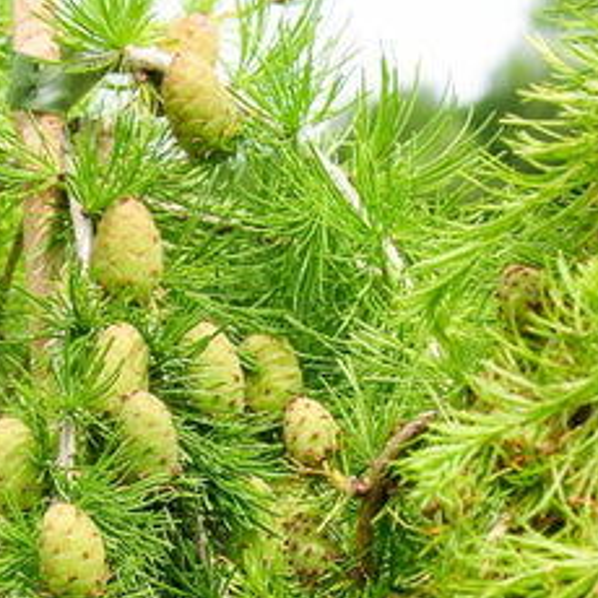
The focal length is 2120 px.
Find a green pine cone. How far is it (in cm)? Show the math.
Pixel: (128, 250)
Edge pixels: (123, 198), (133, 297)
Span in the image = √((133 − 123)² + (297 − 198)²) = 100 px
Real span ≈ 3.0 cm
Distance from the camera = focal length × real span ÷ span in the image = 2120 × 3.0 ÷ 100 = 63.6 cm
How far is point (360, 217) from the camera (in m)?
0.675
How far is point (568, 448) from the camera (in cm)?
49.2
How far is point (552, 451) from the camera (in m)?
0.495
